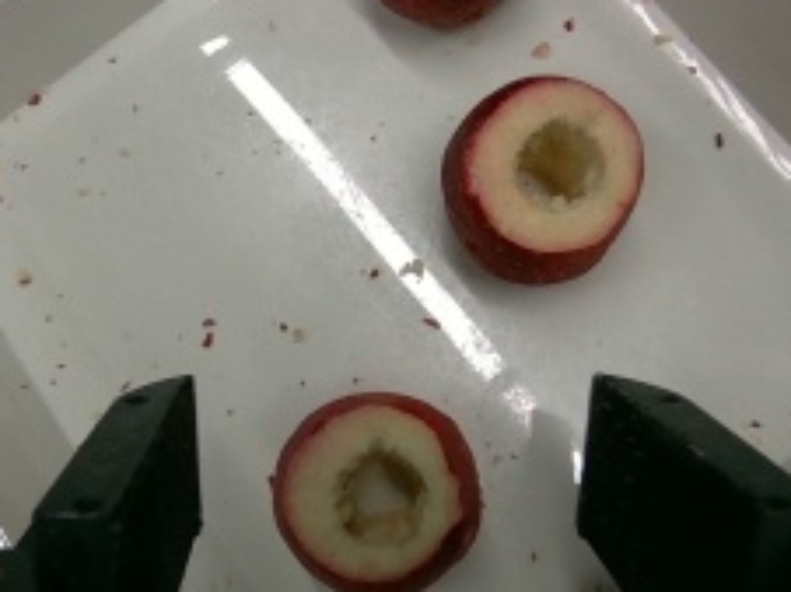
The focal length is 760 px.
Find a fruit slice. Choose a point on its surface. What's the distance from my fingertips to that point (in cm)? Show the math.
Where the fingertips would meet: pixel (384, 422), depth ≈ 11.2 cm
Fruit slice: pixel (372, 474), depth ≈ 11.2 cm
Ahead = object depth - fingertip depth = 11.2 - 11.2 = 0.0 cm
Right of the fingertips ≈ -0.2 cm
Down from the fingertips ≈ 0.8 cm
Total distance = sqrt(ahead^2 + right^2 + down^2) = sqrt(0.0^2 + (-0.2)^2 + 0.8^2) = 0.8 cm
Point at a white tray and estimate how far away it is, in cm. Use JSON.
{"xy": [138, 176], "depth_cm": 14.1}
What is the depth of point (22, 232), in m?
0.142
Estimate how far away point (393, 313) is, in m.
0.130
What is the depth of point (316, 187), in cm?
13.6
